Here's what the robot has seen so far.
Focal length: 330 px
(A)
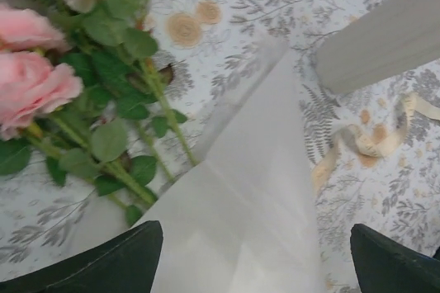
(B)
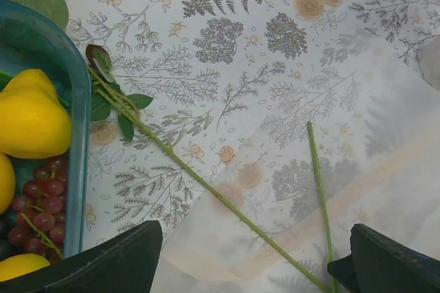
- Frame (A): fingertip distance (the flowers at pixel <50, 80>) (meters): 0.217
